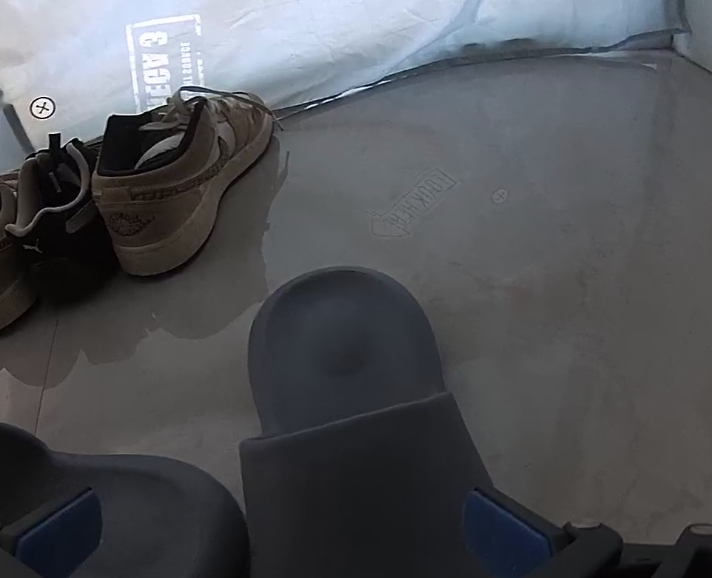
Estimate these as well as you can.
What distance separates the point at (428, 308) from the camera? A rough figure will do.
about 35 cm

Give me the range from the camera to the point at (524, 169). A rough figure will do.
about 46 cm

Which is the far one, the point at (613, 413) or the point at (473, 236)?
the point at (473, 236)

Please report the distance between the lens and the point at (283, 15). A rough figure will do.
about 56 cm

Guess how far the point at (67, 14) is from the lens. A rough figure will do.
about 50 cm

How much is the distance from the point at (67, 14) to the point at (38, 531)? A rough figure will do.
about 60 cm

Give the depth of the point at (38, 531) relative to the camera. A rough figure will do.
about 9 cm

